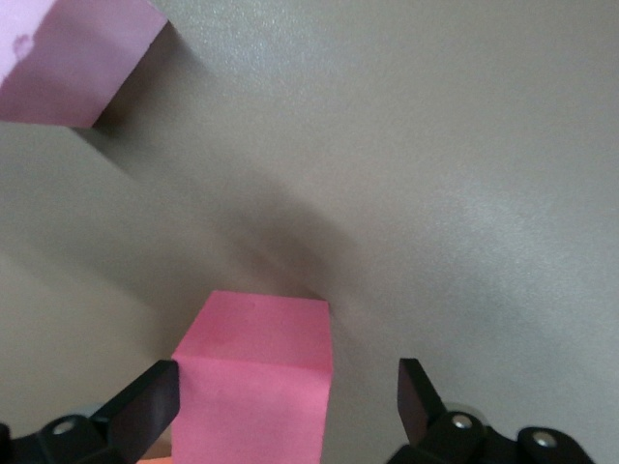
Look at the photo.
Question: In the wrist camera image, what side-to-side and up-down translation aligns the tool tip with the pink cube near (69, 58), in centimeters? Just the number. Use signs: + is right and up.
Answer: [-7.5, 12.7]

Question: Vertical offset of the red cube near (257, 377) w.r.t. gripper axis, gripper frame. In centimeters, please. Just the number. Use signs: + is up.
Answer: 1.3

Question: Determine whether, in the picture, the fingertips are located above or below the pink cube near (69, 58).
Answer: below

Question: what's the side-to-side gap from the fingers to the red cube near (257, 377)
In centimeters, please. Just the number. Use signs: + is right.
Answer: -1.0

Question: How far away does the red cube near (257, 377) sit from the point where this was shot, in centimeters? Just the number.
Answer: 13.7

